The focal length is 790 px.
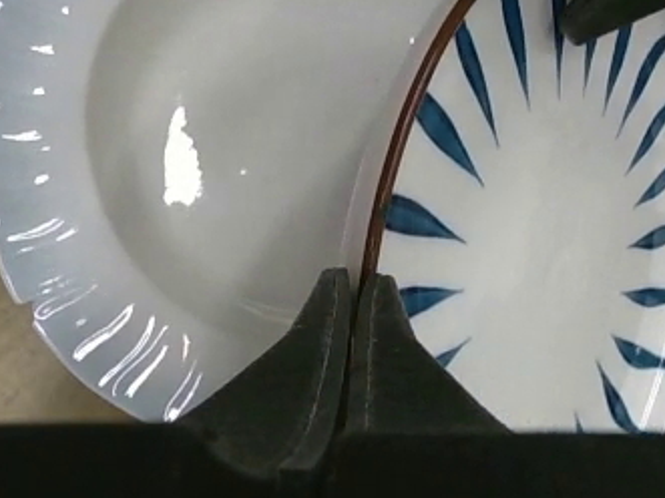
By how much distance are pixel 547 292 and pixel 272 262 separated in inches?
3.47

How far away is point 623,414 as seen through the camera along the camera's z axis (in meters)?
0.237

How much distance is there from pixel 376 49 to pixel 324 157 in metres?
0.042

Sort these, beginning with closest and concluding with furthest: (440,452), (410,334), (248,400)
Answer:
(440,452) → (248,400) → (410,334)

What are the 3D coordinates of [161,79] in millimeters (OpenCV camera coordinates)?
(-54, -54, 253)

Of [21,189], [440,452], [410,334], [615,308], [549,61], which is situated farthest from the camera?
[615,308]

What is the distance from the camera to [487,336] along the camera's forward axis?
0.205 meters

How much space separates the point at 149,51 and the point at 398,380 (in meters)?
0.186

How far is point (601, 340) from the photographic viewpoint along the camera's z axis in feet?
0.774

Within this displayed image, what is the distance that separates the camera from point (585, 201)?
22.7cm

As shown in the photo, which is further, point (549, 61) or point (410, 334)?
point (549, 61)

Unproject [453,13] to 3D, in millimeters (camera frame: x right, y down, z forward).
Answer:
(25, -49, 158)

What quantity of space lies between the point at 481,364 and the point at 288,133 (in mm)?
106

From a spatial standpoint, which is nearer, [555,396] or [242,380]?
[242,380]

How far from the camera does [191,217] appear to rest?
25.3cm

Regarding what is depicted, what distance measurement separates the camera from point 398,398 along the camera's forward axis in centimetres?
8.8

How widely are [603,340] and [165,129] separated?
15.2 centimetres

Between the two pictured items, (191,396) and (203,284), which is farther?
(203,284)

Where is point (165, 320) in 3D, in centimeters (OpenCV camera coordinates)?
(-4.7, 2.0, 22.8)

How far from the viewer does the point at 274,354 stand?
10.4 cm

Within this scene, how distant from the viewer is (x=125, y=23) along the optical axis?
241 millimetres

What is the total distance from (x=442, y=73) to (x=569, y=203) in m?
0.075

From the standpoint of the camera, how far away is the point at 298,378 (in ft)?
0.312
